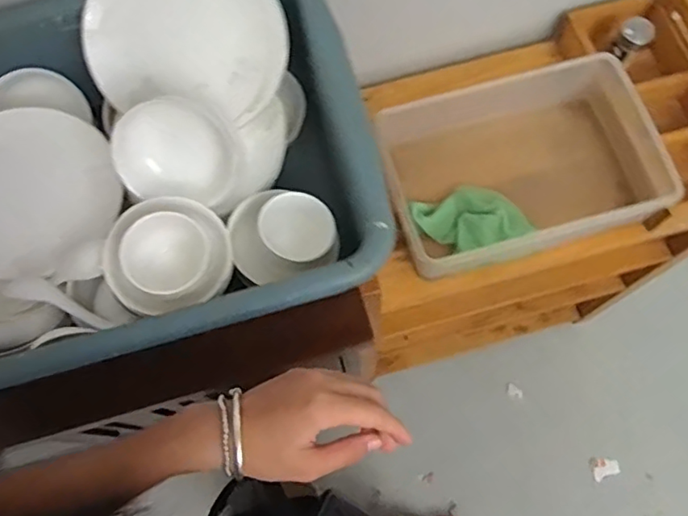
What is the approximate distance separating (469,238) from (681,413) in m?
1.029

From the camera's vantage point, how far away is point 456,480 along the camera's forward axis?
1.465 m

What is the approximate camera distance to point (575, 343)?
1513 mm

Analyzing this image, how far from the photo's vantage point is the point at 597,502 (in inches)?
58.51

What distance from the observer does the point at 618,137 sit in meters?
0.848

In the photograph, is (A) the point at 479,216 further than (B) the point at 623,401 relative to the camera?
No

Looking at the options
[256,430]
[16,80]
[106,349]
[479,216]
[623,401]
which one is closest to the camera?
[256,430]

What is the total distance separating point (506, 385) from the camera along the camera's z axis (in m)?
1.518

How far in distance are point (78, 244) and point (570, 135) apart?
27.06 inches

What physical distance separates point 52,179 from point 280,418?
426 millimetres

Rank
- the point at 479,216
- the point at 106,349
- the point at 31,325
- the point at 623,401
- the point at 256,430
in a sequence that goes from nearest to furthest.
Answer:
the point at 256,430 < the point at 106,349 < the point at 31,325 < the point at 479,216 < the point at 623,401

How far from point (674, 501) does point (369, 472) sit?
0.768 m

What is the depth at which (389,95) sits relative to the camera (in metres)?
0.941

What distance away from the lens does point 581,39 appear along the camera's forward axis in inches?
35.98

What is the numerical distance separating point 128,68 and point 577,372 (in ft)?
4.291

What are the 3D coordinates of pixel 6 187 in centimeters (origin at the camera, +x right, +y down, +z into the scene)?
(-35.7, -7.5, 62.6)

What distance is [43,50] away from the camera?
628 millimetres

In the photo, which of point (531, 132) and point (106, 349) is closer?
point (106, 349)

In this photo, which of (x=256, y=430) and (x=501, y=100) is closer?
(x=256, y=430)

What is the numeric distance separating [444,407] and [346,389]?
1.187 metres

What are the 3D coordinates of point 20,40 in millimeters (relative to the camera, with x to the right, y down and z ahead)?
(-339, -228, 620)

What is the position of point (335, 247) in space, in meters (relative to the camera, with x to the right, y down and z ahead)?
(-0.009, -0.011, 0.575)

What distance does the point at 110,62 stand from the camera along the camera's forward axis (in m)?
0.584
